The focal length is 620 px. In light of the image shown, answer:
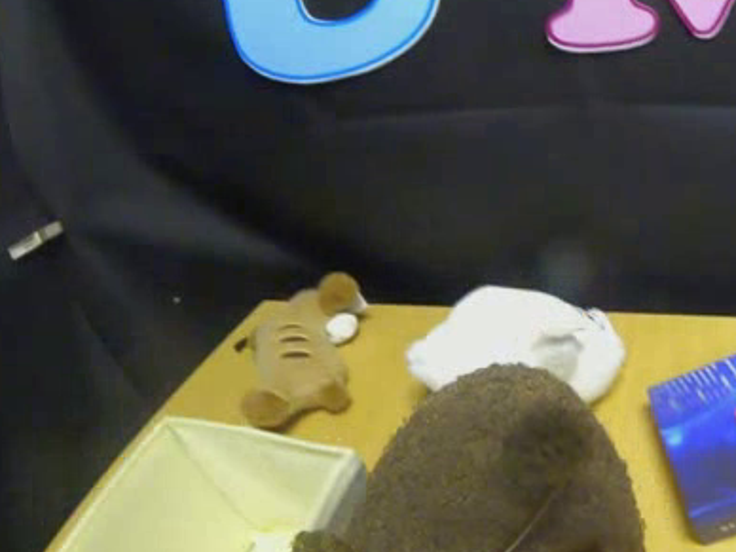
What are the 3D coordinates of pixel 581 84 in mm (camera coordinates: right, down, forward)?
(213, -244, 624)

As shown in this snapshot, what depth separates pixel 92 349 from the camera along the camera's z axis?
1.093m

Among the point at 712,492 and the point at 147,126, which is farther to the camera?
the point at 147,126

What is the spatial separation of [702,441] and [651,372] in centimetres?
15.7

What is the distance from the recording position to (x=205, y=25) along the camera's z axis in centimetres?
79.3

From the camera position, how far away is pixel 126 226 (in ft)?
3.453

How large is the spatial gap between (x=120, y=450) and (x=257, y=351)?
1.906 feet

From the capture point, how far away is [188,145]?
936 millimetres

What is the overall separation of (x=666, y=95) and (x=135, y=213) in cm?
85.8

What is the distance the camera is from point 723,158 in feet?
1.952

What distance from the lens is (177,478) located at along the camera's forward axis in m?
0.462

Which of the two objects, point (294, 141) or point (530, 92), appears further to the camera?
point (294, 141)

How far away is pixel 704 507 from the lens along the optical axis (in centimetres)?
36.0

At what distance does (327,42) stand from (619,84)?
35.6cm

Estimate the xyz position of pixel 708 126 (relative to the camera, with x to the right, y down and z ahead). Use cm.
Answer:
(35.0, -19.8, 58.4)

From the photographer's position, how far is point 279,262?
101.4 cm

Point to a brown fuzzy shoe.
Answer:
(496, 549)
